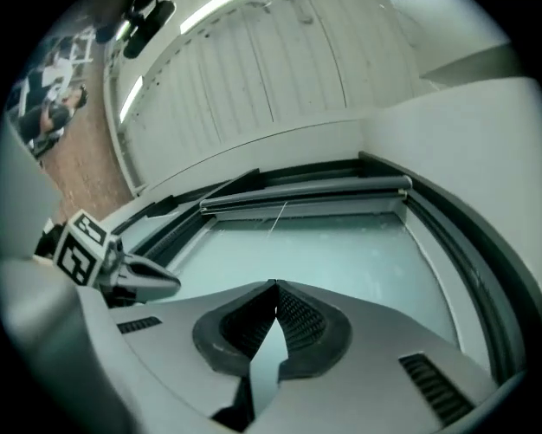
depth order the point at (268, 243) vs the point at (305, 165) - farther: The point at (305, 165)
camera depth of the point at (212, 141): 1459 mm
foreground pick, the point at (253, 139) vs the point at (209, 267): The point at (209, 267)
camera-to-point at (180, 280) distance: 332 mm
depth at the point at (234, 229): 514 mm
